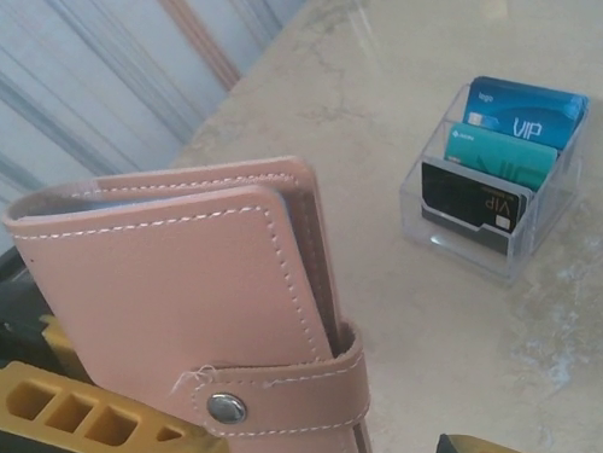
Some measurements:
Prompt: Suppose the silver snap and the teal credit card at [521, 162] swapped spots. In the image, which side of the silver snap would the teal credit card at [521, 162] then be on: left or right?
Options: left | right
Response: left

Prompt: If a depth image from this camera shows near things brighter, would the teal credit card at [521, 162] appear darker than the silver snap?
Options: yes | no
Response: yes

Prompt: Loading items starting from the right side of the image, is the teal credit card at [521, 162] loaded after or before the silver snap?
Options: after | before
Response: before

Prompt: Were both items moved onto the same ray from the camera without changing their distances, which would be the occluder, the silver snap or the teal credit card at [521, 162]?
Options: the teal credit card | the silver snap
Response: the silver snap

